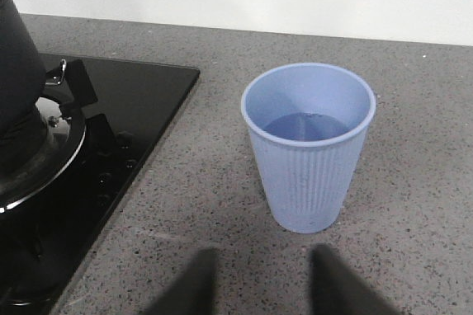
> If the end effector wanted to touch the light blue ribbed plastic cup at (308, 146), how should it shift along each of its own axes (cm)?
right by 2.3 cm, up by 0.4 cm, forward by 11.0 cm
